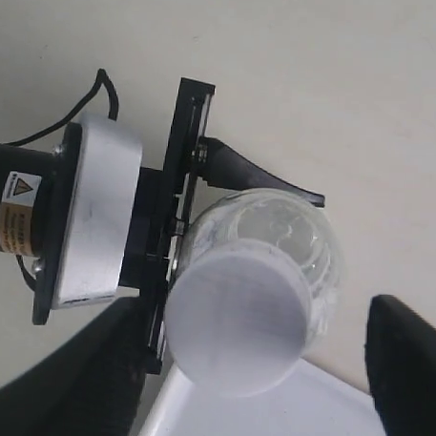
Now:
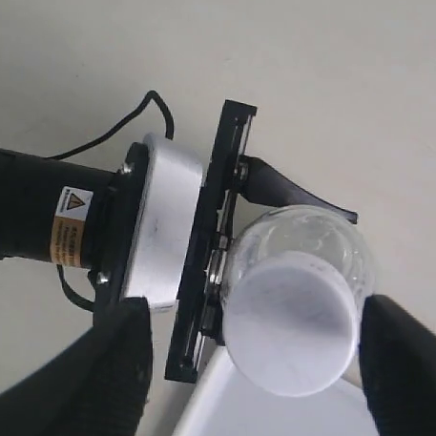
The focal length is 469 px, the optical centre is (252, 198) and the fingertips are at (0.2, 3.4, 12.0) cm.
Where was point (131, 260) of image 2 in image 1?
[65, 247]
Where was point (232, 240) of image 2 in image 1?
[188, 226]
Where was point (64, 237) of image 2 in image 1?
[12, 224]
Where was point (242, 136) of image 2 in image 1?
[202, 117]
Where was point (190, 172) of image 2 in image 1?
[129, 152]
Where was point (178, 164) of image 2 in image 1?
[115, 144]
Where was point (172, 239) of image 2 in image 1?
[110, 224]
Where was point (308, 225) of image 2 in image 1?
[268, 210]
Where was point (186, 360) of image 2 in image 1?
[149, 350]
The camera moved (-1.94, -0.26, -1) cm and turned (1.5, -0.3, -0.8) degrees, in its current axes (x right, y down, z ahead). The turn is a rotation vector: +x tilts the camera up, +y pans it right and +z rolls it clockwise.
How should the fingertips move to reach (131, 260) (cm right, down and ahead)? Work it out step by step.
In image 1: (65, 247)
Lens distortion: small
Corrected for the turn = (65, 247) rotated by (-1.5, 0.3, 0.8) degrees = (67, 257)
Parallax in x = 67 - 131 = -64 px
Pixels from centre = 67 - 252 = -185 px
Depth = (focal length * move right - pixels from centre * move ahead) / parallax = (469 * (-1.94) - (-185) * (-1)) / (-64) = (-909.86 - 185) / (-64) = -1094.86 / (-64) = 17.1 cm
Right of the camera = (x - centre x) * depth / focal length = (131 - 252) * 17.1 / 469 = -4.4 cm
Down from the camera = (y - centre y) * depth / focal length = (260 - 198) * 17.1 / 469 = 2.3 cm
From the fingertips = (right, down, depth) - fingertips = (-4.4, 2.3, 17.1) - (0.2, 3.4, 12.0) = (-4.6, -1.1, 5.1) cm
Between the fingers? no
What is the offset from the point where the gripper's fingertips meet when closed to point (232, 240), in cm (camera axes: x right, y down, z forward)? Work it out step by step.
In image 1: (188, 226)
Lens distortion: small
Corrected for the turn = (188, 226) rotated by (-1.5, 0.3, 0.8) degrees = (190, 237)
Parallax in x = 190 - 232 = -42 px
Pixels from centre = 190 - 252 = -62 px
Depth = (focal length * move right - pixels from centre * move ahead) / parallax = (469 * (-1.94) - (-62) * (-1)) / (-42) = (-909.86 - 62) / (-42) = -971.86 / (-42) = 23.1 cm
Right of the camera = (x - centre x) * depth / focal length = (232 - 252) * 23.1 / 469 = -1.0 cm
Down from the camera = (y - centre y) * depth / focal length = (240 - 198) * 23.1 / 469 = 2.1 cm
From the fingertips = (right, down, depth) - fingertips = (-1.0, 2.1, 23.1) - (0.2, 3.4, 12.0) = (-1.2, -1.3, 11.1) cm
Between the fingers? no
